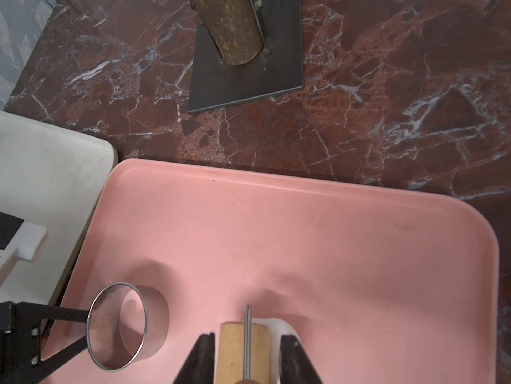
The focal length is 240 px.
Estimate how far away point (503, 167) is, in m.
0.184
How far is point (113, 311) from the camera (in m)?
0.254
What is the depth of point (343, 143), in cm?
23.0
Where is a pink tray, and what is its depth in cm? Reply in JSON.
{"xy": [373, 265], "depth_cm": 19.3}
